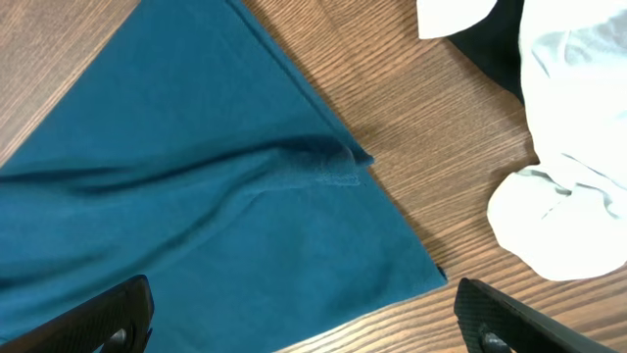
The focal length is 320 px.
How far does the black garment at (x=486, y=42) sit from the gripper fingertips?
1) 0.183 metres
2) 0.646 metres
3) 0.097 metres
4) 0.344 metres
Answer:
1
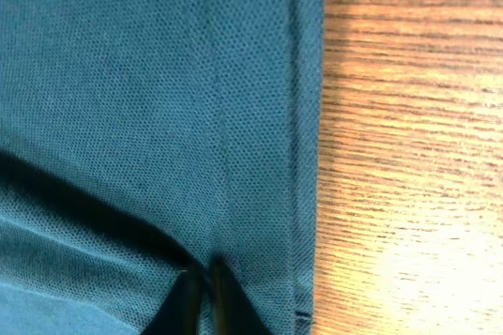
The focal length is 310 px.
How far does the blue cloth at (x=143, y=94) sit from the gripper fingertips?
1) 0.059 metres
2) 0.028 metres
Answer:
1
